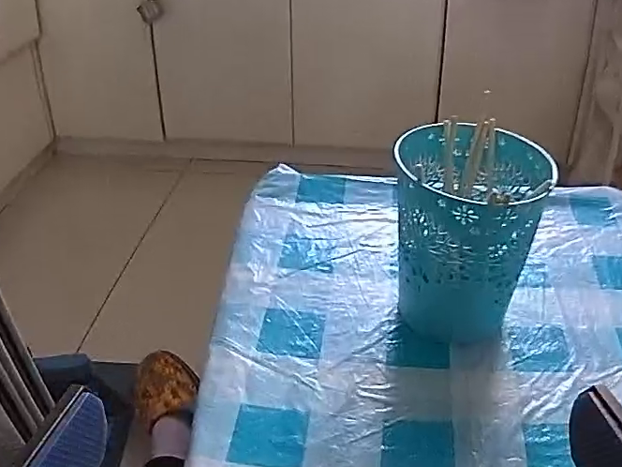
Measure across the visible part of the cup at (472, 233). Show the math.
Actual span ≈ 10.9 cm
Edges: (398, 233), (535, 233)
Span in the image = 535 - 398 = 137 px
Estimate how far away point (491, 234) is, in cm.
41.4
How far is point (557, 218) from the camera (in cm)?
64.8
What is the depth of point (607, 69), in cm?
118.6
